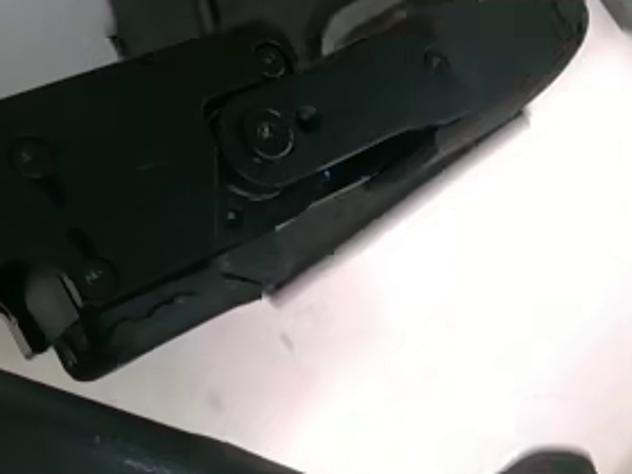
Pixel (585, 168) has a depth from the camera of 14.1 inches.
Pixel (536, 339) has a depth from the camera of 16.4 inches.
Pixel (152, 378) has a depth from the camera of 9.5 inches.
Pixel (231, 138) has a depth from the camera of 3.6 inches.
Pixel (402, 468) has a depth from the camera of 15.2 inches.
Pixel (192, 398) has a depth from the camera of 10.2 inches.
